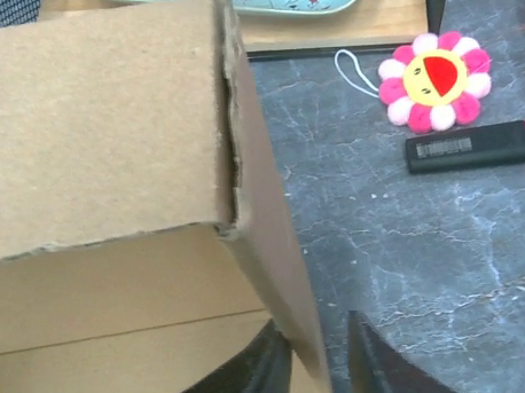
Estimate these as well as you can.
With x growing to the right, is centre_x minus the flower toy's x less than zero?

yes

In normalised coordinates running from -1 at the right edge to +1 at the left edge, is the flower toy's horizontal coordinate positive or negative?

negative

